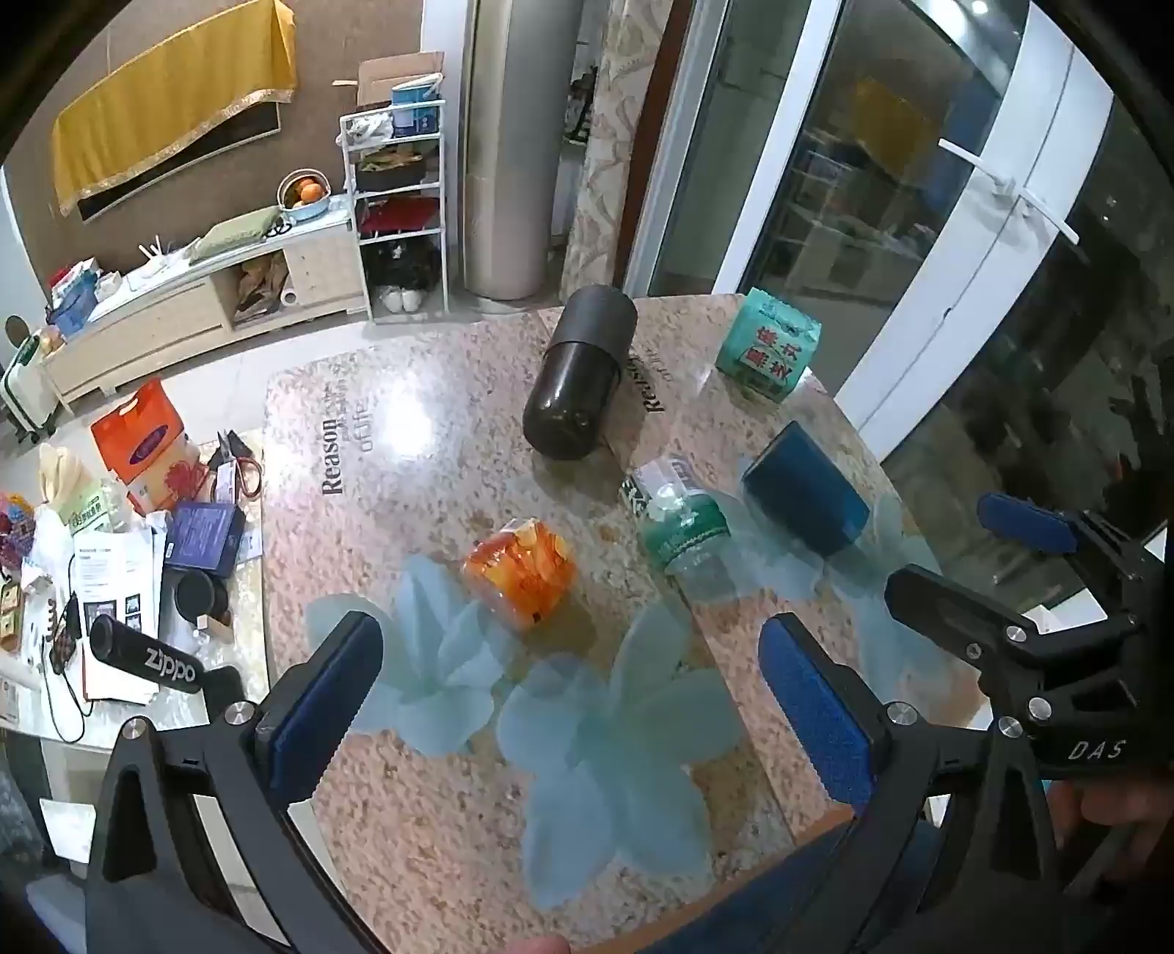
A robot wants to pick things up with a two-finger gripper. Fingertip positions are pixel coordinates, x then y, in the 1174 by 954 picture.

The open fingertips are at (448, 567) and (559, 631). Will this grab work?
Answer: Yes

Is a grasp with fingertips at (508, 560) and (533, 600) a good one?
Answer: No

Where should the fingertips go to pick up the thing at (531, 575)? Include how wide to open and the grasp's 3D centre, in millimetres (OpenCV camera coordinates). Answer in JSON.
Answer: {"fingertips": [[477, 536], [570, 613]], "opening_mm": 85, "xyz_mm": [-38, 60, 305]}

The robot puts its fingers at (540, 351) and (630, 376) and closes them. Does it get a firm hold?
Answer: Yes

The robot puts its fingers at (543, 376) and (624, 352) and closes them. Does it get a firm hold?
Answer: No

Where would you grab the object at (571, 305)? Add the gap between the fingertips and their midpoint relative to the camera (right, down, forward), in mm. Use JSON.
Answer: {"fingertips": [[539, 353], [631, 377]], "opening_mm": 90, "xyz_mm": [7, -114, 408]}

